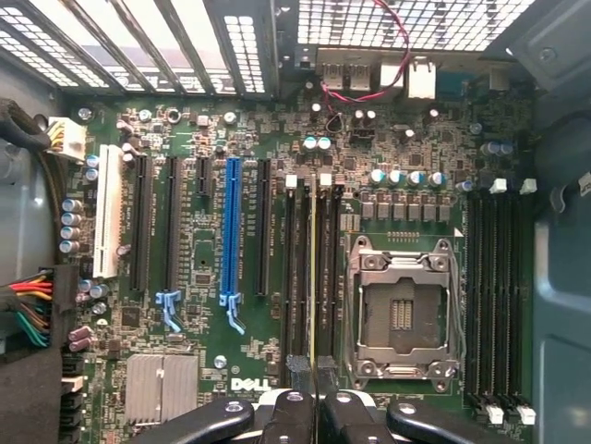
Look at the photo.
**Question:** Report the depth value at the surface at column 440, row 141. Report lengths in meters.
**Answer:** About 0.253 meters

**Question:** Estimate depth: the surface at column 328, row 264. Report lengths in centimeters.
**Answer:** About 24.6 centimeters

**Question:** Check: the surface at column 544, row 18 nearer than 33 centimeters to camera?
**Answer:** Yes

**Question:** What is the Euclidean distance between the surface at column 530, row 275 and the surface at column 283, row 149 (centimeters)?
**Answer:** About 19.2 centimeters

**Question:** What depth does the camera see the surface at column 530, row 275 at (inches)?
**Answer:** About 9.9 inches

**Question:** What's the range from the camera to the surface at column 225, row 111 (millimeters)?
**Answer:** About 253 millimeters

